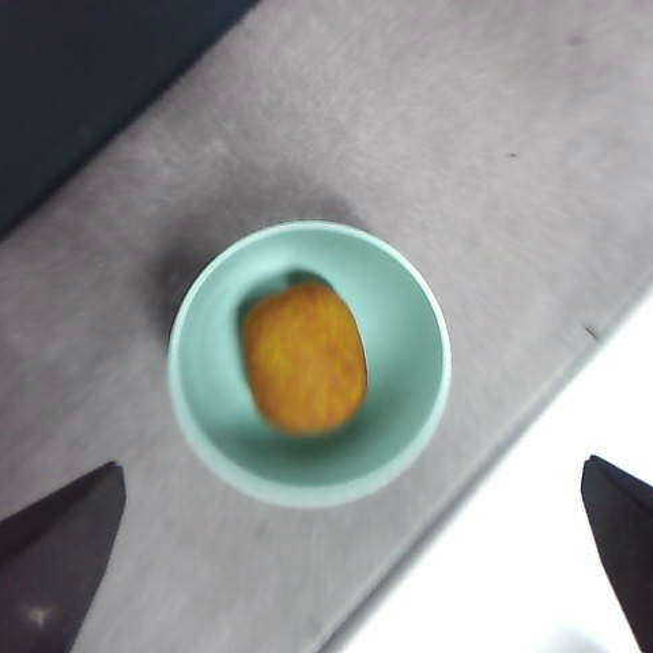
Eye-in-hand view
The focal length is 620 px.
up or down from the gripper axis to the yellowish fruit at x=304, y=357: down
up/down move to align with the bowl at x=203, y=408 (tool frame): down: 5.7 centimeters
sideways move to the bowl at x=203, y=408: left: 6.8 centimeters
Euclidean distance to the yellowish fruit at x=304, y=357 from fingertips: 15.3 centimeters
